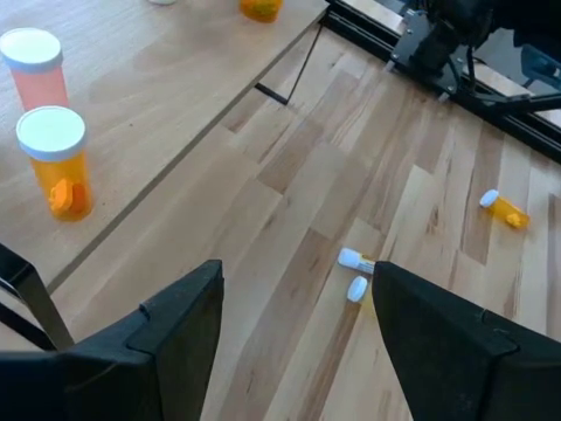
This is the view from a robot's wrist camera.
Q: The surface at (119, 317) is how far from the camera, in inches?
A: About 12.6 in
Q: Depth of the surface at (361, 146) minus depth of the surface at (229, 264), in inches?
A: About 6.0 in
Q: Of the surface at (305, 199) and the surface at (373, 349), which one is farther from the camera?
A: The surface at (305, 199)
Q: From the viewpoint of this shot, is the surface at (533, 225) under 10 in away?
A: No
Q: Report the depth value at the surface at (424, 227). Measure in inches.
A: About 19.1 in
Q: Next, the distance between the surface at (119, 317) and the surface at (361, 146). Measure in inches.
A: About 14.7 in
